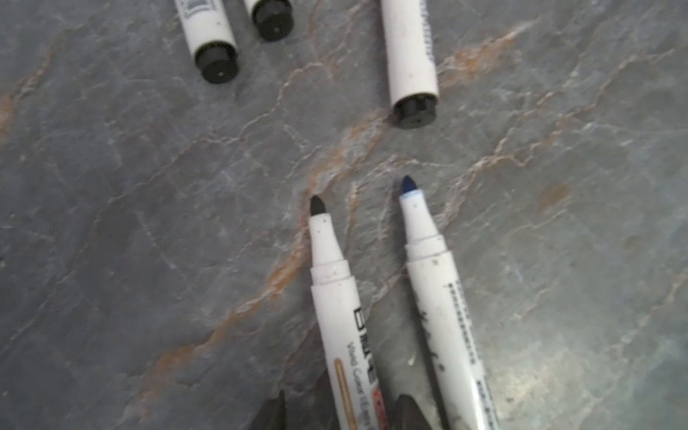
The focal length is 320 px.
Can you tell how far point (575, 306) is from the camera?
~104 millimeters

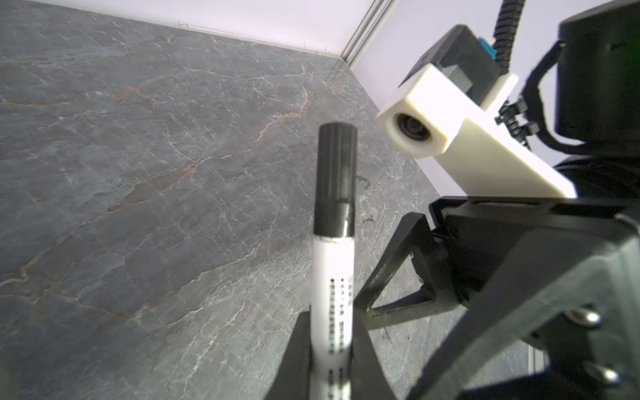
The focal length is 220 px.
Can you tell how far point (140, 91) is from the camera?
~236 millimeters

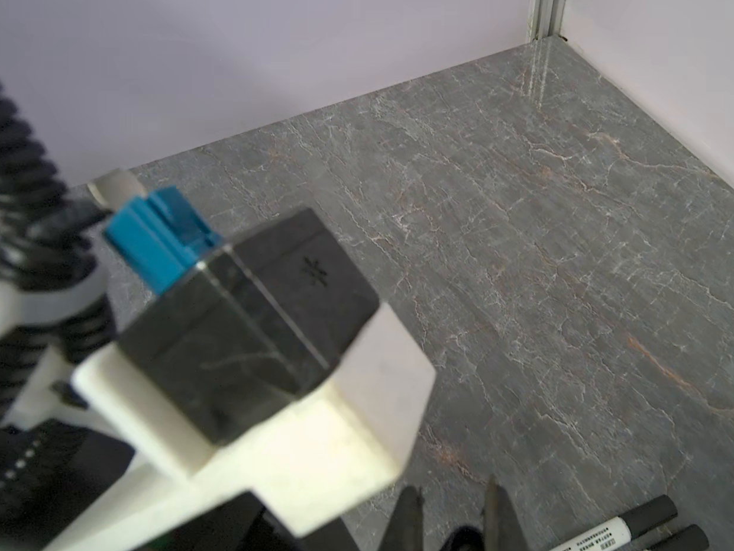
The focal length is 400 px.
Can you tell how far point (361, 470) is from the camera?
~65 millimeters

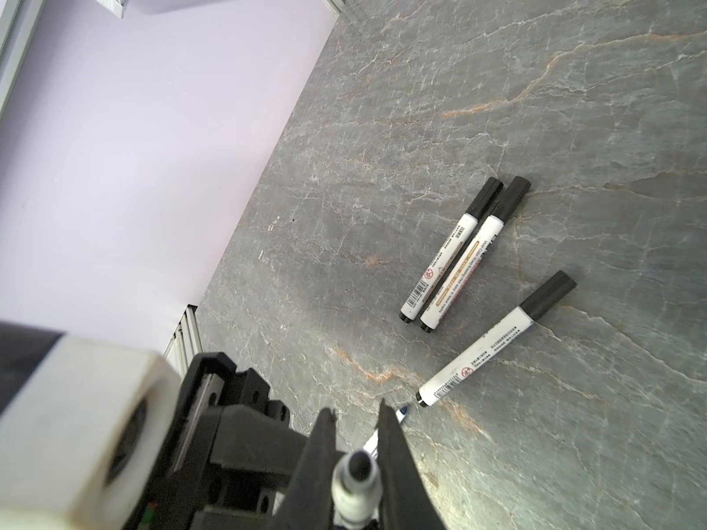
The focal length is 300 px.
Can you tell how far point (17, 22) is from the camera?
~402 millimeters

